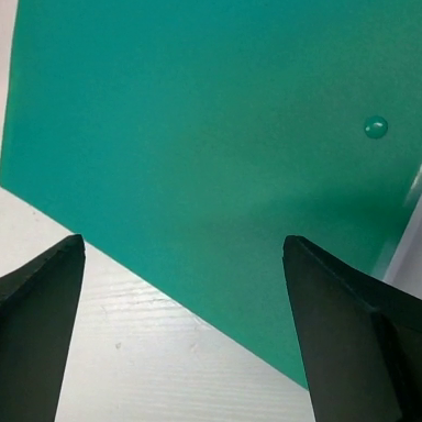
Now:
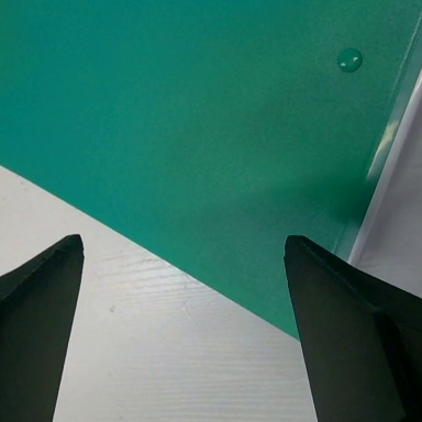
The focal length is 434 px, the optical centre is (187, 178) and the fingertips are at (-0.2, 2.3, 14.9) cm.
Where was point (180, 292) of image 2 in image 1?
[190, 334]
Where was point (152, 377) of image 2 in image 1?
[155, 417]
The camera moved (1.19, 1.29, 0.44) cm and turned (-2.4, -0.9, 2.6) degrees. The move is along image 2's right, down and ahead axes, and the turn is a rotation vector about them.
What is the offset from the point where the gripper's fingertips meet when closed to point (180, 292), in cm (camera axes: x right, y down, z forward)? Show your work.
Match in image 1: (190, 334)
Lens distortion: small
Corrected for the turn = (190, 334) rotated by (2.4, 0.9, -2.6) degrees = (203, 313)
Parallax in x = 203 - 180 = 23 px
Pixels from centre = 203 - 187 = 16 px
Depth = (focal length · move right - pixels from centre · move ahead) / parallax = (434 · 1.19 - 16 · 0.44) / 23 = (516.46 - 7.04) / 23 = 509.42 / 23 = 22.1 cm
Right of the camera = (x - centre x) · depth / focal length = (180 - 187) · 22.1 / 434 = -0.4 cm
Down from the camera = (y - centre y) · depth / focal length = (292 - 178) · 22.1 / 434 = 5.8 cm
Offset = (right, down, depth) - fingertips = (-0.4, 5.8, 22.1) - (-0.2, 2.3, 14.9) = (-0.2, 3.5, 7.2) cm
Between the fingers? no
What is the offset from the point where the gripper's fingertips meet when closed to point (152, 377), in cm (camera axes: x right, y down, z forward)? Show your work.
Match in image 1: (155, 417)
Lens distortion: small
Corrected for the turn = (155, 417) rotated by (2.4, 0.9, -2.6) degrees = (173, 395)
Parallax in x = 173 - 152 = 21 px
Pixels from centre = 173 - 187 = -14 px
Depth = (focal length · move right - pixels from centre · move ahead) / parallax = (434 · 1.19 - (-14) · 0.44) / 21 = (516.46 - (-6.16)) / 21 = 522.62 / 21 = 24.9 cm
Right of the camera = (x - centre x) · depth / focal length = (152 - 187) · 24.9 / 434 = -2.0 cm
Down from the camera = (y - centre y) · depth / focal length = (377 - 178) · 24.9 / 434 = 11.4 cm
Offset = (right, down, depth) - fingertips = (-2.0, 11.4, 24.9) - (-0.2, 2.3, 14.9) = (-1.8, 9.1, 10.0) cm
Between the fingers? no
